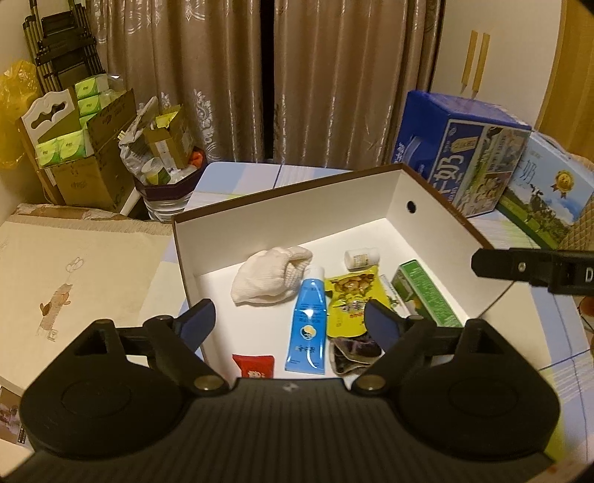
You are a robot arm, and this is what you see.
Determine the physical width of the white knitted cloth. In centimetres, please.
about 8.9 cm

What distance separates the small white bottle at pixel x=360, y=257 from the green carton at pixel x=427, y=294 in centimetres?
about 11.1 cm

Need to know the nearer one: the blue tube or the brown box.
the blue tube

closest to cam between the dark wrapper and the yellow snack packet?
the dark wrapper

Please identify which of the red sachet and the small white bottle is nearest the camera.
the red sachet

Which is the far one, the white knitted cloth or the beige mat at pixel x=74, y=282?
the beige mat

